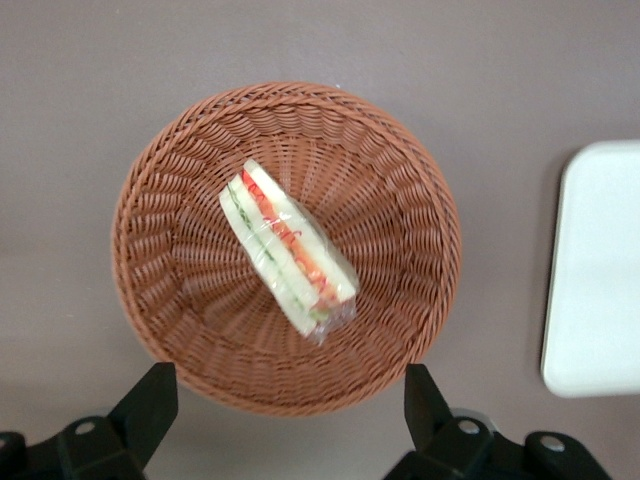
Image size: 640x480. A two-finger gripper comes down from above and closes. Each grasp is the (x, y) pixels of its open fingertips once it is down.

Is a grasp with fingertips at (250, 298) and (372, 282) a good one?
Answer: Yes

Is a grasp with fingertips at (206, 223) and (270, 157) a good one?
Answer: No

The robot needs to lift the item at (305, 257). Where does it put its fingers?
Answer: [[263, 304], [334, 225]]

